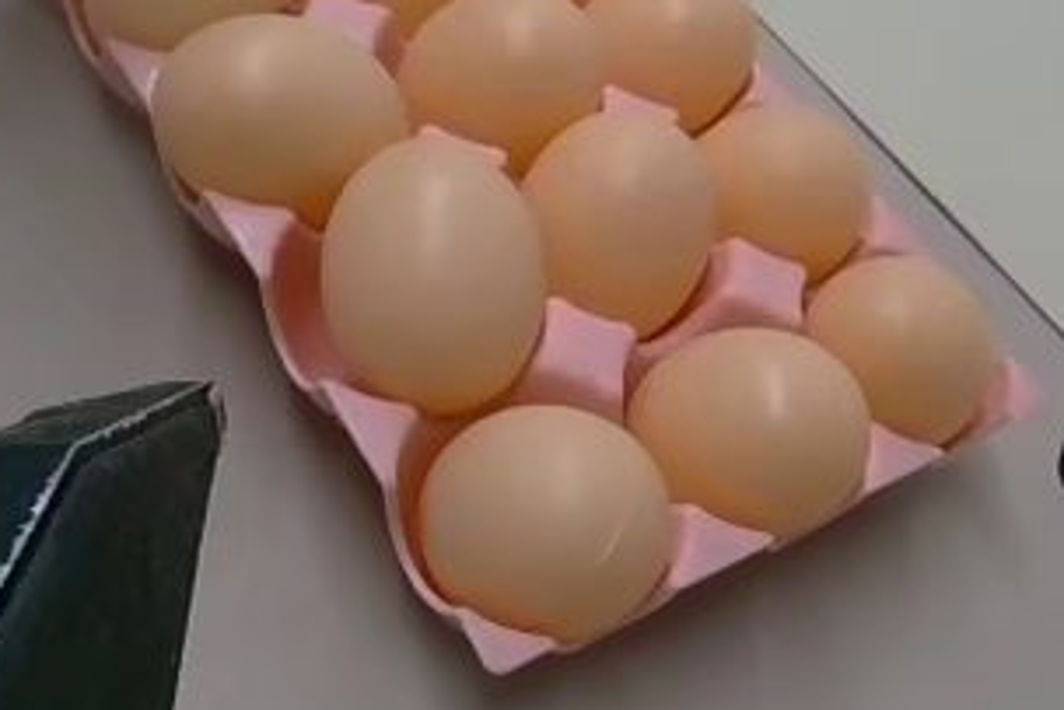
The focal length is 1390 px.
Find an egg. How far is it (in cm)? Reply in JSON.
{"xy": [547, 522], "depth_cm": 21.5}
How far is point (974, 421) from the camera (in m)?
0.281
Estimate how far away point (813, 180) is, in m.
0.282
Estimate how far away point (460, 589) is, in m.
0.219
